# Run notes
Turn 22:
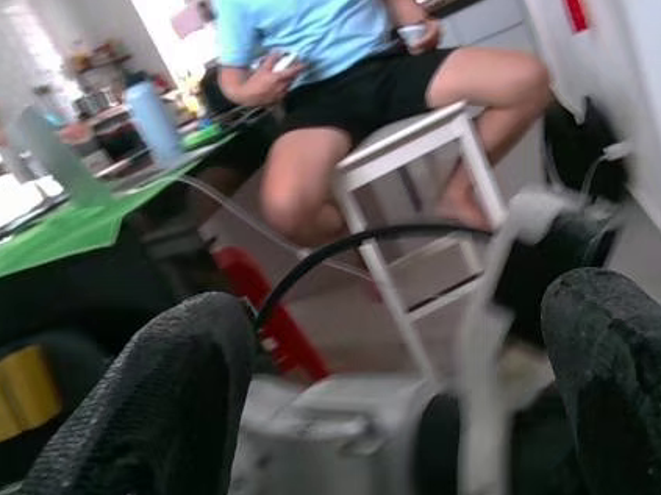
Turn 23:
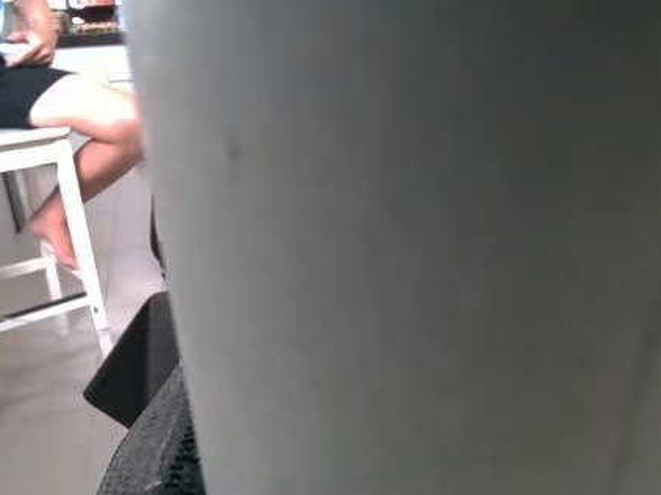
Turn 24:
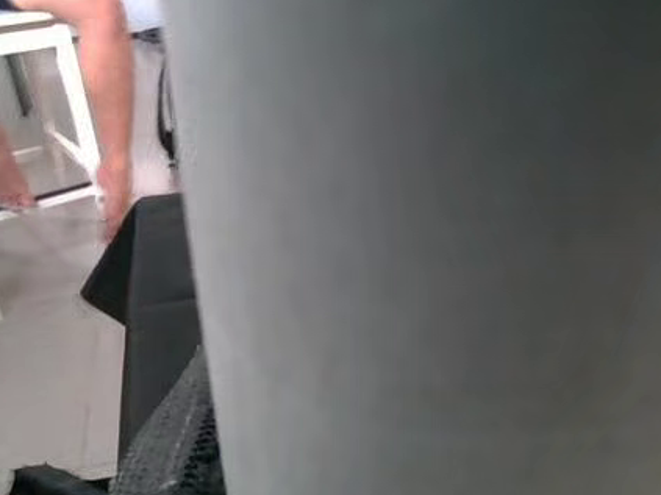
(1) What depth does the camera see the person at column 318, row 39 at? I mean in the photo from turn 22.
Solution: Approximately 1290 mm.
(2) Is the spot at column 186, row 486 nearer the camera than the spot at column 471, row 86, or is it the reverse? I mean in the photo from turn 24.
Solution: The spot at column 471, row 86.
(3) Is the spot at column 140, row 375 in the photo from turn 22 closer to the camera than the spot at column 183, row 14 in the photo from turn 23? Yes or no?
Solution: No.
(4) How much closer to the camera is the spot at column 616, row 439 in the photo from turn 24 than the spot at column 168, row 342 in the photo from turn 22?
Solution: 26 mm.
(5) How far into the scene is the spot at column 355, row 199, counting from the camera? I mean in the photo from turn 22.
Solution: Approximately 1260 mm.
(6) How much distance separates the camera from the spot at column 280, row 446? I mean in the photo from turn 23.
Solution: Approximately 56 mm.
